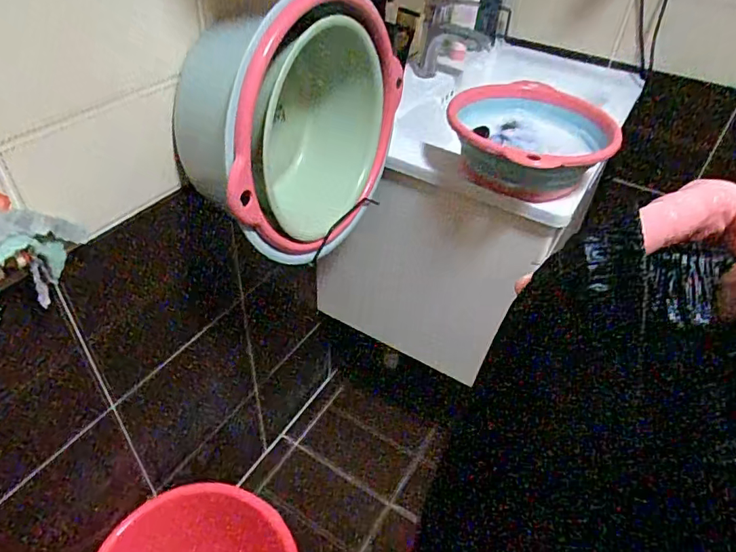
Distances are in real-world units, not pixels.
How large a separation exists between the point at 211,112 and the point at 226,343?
52.2 centimetres

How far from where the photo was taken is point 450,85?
3.861 ft

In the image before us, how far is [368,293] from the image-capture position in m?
1.208

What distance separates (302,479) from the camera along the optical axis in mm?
1379

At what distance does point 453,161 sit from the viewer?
90.6 centimetres

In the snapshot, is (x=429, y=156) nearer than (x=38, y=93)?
No

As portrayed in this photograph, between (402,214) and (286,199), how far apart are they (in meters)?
0.307

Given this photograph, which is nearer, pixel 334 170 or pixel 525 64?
pixel 334 170

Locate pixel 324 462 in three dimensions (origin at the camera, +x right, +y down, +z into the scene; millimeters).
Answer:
(-117, 502, 1397)

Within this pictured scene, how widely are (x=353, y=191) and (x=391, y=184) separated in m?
0.264

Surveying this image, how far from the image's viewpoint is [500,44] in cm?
122.5

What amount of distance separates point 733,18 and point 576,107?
1.412 ft

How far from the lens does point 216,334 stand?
1.089 meters

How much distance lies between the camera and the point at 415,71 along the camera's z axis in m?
1.144

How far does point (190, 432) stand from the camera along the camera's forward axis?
113.5cm

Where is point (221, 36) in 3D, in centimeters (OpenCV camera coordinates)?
(-19.9, -32.6, 70.3)

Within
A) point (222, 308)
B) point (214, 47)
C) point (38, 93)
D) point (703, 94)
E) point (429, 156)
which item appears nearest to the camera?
point (38, 93)

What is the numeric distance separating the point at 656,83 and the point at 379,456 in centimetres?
111.8

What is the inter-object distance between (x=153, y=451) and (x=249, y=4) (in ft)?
3.145

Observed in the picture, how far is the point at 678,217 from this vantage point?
0.218 metres

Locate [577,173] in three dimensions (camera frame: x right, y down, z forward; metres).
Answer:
(0.318, -0.155, 0.788)

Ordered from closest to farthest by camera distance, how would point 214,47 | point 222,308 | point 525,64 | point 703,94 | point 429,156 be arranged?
point 214,47 → point 429,156 → point 222,308 → point 703,94 → point 525,64

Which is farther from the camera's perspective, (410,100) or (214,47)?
(410,100)
